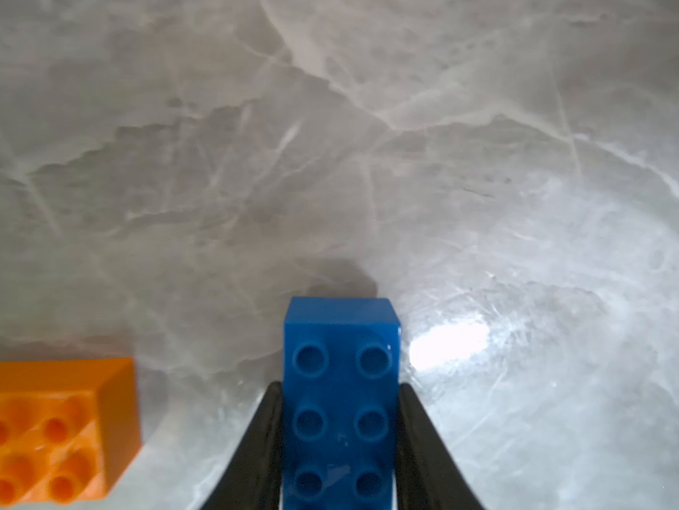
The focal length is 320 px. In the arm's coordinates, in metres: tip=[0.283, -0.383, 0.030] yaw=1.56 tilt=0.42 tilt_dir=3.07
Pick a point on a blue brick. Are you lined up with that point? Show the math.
Blue brick: pixel (340, 410)
Where the gripper would land: (338, 403)
Offset right in the image ≈ 0.001 m
Offset up in the image ≈ 0.005 m (measured in the arm's xy plane; from this camera angle, the point appears below the landing spot)
Image right, in the arm's axes = (cos(yaw), sin(yaw)) = (cos(1.56), sin(1.56)) = (0.011, 1.000)
Image up, in the arm's axes = (-sin(yaw), cos(yaw)) = (-1.000, 0.011)
Move = offset right * image right + offset up * image up = 0.001 * (0.011, 1.000) + 0.005 * (-1.000, 0.011) = (-0.005, 0.001) m
Goal = tip + move = (0.283, -0.383) + (-0.005, 0.001) = (0.278, -0.382) m
Length of the move = sqrt((-0.005)^2 + 0.001^2) = 0.005 m
Lined up (within 0.02 m)? 0.005 < 0.02, so yes
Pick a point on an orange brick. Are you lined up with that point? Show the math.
Orange brick: pixel (28, 430)
Where the gripper would land: (338, 403)
Offset right in the image ≈ -0.088 m
Offset up in the image ≈ -0.005 m
Image right, in the arm's axes = (cos(yaw), sin(yaw)) = (cos(1.56), sin(1.56)) = (0.011, 1.000)
Image up, in the arm's axes = (-sin(yaw), cos(yaw)) = (-1.000, 0.011)
Move = offset right * image right + offset up * image up = -0.088 * (0.011, 1.000) + (-0.005) * (-1.000, 0.011) = (0.004, -0.088) m
Goal = tip + move = (0.283, -0.383) + (0.004, -0.088) = (0.287, -0.471) m
Length of the move = sqrt(0.004^2 + (-0.088)^2) = 0.088 m
Lined up (within 0.02 m)? 0.088 >= 0.02, so no
